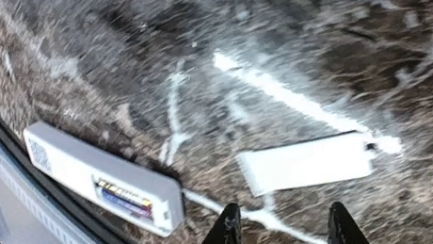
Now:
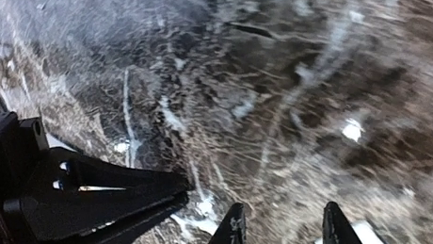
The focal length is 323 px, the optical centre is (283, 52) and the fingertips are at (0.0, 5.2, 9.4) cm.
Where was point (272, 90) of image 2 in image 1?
[368, 90]
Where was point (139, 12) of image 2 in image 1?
[210, 0]
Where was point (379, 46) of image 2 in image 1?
out of view
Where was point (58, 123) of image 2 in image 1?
[58, 111]
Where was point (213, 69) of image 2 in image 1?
[306, 66]
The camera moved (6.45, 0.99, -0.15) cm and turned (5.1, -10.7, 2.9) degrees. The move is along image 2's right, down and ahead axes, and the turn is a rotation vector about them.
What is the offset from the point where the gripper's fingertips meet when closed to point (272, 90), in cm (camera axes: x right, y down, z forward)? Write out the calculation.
Match in image 1: (368, 90)
Lens distortion: small
Corrected for the turn = (368, 90) rotated by (-5.1, 10.7, -2.9) degrees = (441, 117)
Parallax in x = 441 - 272 = 169 px
Pixels from centre = 441 - 283 = 158 px
Depth = (focal length × move right - pixels from centre × move ahead) / parallax = (323 × 6.45 - 158 × (-0.15)) / 169 = (2083.35 - (-23.7)) / 169 = 2107.05 / 169 = 12.5 cm
Right of the camera = (x - centre x) × depth / focal length = (272 - 283) × 12.5 / 323 = -0.4 cm
Down from the camera = (y - centre y) × depth / focal length = (90 - 52) × 12.5 / 323 = 1.5 cm
From the fingertips = (right, down, depth) - fingertips = (-0.4, 1.5, 12.5) - (0.0, 5.2, 9.4) = (-0.4, -3.7, 3.1) cm
Between the fingers? no
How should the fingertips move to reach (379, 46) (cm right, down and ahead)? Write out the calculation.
Match in image 1: out of view, so can't triangulate
Depth by eye ≈ 10.1 cm
Right of the camera = (x - centre x) × depth / focal length = (379 - 283) × 10.1 / 323 = 3.0 cm
Down from the camera = (y - centre y) × depth / focal length = (46 - 52) × 10.1 / 323 = -0.2 cm
From the fingertips = (right, down, depth) - fingertips = (3.0, -0.2, 10.1) - (0.0, 5.2, 9.4) = (3.0, -5.4, 0.7) cm
Between the fingers? no
